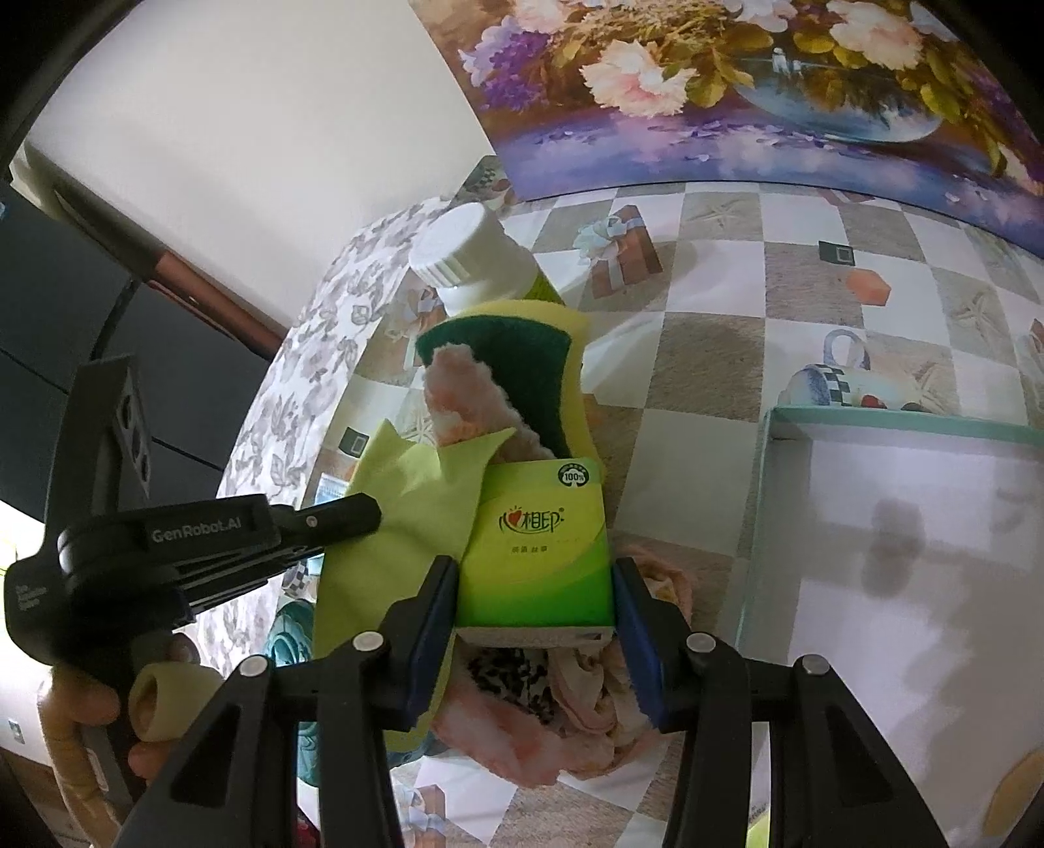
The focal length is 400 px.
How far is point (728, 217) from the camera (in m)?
0.22
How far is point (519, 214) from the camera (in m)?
0.34
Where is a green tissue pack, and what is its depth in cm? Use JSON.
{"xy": [534, 566], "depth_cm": 11.4}
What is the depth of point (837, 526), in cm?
13.7
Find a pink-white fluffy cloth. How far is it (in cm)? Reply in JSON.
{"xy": [599, 731], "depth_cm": 13.2}
